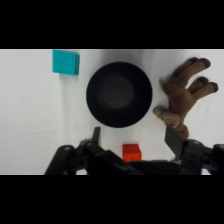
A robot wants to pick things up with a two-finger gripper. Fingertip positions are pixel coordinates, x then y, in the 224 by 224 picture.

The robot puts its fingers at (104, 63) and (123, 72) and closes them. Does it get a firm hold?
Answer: No

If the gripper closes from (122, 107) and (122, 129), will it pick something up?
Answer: Yes

